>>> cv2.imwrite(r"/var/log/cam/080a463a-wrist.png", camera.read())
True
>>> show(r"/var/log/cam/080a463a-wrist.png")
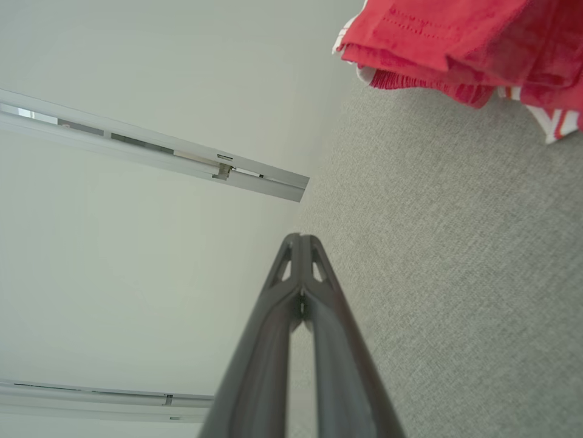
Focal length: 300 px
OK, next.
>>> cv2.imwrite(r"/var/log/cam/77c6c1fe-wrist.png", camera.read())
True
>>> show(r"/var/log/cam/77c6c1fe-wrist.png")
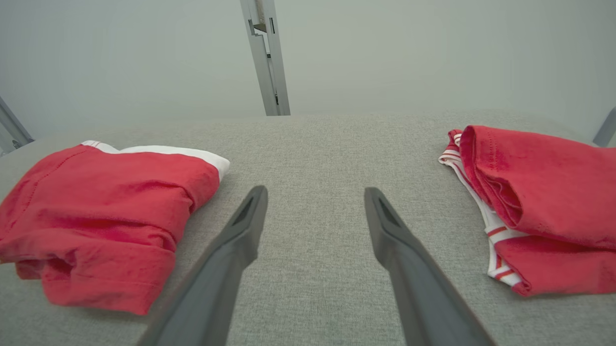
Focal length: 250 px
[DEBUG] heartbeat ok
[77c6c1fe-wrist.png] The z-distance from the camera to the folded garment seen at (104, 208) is 180 mm.
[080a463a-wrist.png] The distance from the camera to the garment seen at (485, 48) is 95 mm.
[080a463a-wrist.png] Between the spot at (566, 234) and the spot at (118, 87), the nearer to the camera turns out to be the spot at (566, 234).
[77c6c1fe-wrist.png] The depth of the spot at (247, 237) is 82 mm.
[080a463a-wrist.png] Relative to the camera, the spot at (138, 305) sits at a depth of 669 mm.
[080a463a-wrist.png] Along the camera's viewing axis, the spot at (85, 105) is 492 mm out.
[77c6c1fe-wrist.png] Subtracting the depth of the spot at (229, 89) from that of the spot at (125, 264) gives -570 mm.
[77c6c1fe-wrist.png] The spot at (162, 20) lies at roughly 629 mm from the camera.
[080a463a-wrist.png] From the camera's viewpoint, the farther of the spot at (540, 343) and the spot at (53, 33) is the spot at (53, 33).
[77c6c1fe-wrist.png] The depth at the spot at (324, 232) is 211 mm.
